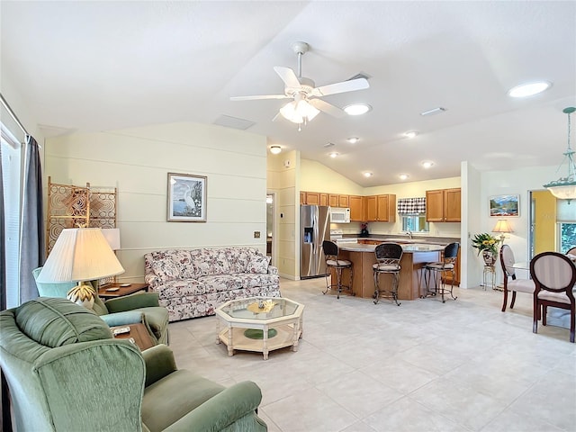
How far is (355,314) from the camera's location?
452 cm

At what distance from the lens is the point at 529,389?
248 centimetres

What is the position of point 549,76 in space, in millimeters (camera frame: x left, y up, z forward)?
(-2842, 1521, 3277)

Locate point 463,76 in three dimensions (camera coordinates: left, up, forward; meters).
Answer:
(-1.96, 1.56, 3.36)

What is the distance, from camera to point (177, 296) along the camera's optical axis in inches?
164

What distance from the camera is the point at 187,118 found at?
16.1 ft

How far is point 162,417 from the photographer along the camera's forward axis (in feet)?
4.69

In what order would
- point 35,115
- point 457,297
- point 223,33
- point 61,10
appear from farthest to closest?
point 457,297 → point 35,115 → point 223,33 → point 61,10

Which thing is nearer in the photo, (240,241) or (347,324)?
(347,324)

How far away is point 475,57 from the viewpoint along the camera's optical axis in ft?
9.75

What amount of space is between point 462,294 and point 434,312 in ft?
5.19

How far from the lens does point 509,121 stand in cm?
473

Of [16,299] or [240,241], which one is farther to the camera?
[240,241]

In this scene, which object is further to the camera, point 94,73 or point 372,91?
point 372,91

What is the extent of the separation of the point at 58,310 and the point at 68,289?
5.30ft

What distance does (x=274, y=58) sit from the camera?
3.02m

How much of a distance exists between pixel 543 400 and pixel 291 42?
3.62 m

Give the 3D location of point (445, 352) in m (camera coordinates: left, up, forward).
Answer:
(-1.66, -1.44, 3.18)

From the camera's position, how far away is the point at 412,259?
540cm

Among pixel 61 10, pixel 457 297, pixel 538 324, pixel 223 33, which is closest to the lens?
pixel 61 10

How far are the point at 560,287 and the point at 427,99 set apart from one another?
2832mm

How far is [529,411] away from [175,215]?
4.83 meters

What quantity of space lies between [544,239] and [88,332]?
944 centimetres
